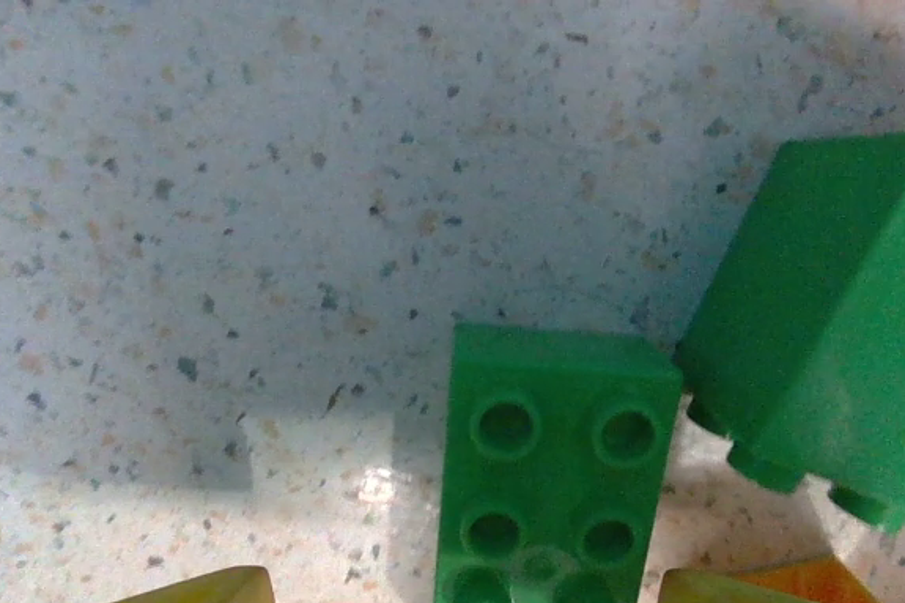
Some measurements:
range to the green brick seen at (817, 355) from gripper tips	6 cm
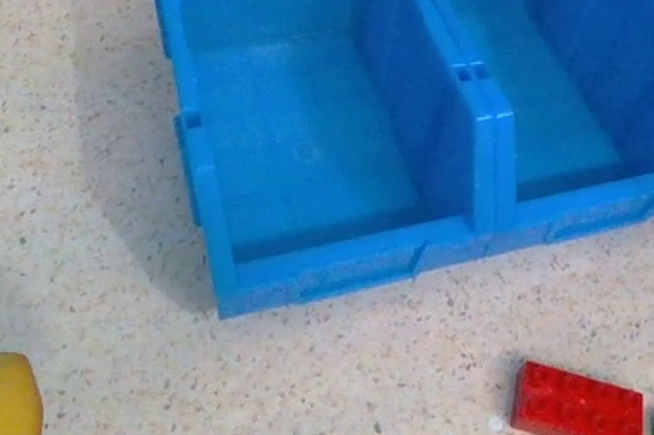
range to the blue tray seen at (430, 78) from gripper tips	31 cm
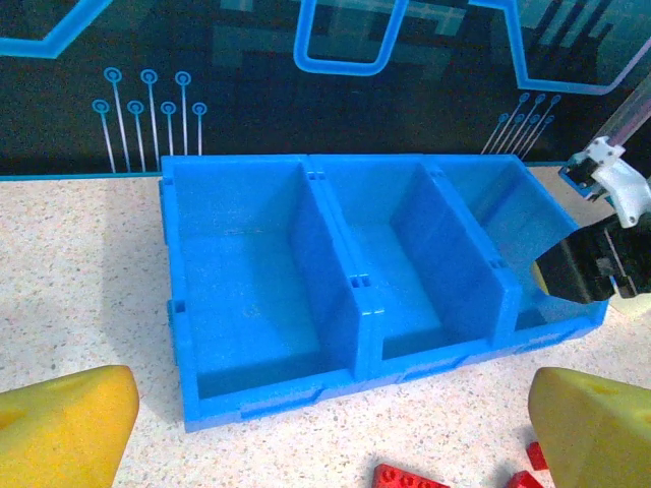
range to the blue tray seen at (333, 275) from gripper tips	28 cm
